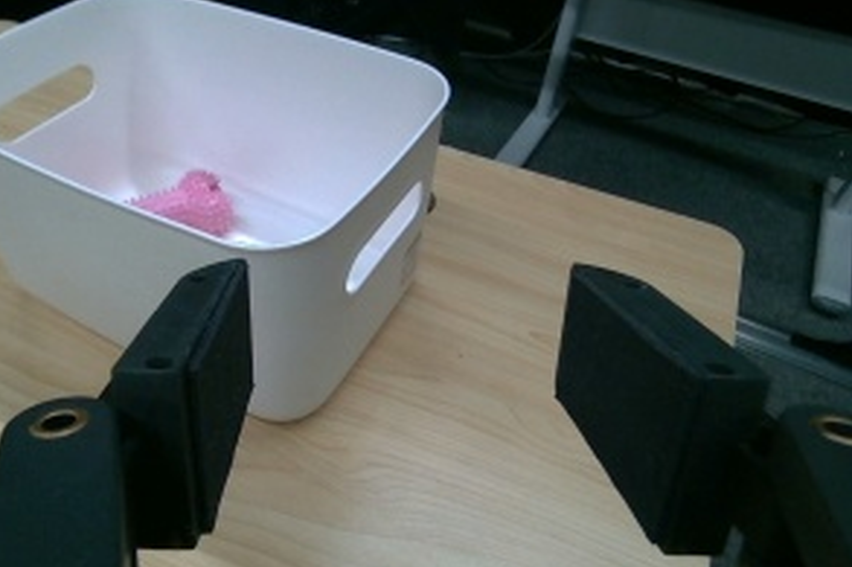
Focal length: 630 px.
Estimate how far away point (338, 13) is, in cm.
186.6
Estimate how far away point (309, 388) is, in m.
0.34
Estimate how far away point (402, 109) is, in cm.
38.3
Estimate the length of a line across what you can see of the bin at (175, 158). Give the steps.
True size ≈ 22.7 cm
Edge pixels: (113, 342), (210, 4)
Size in pixels = √((210 - 113)² + (342 - 4)²) = 352 px
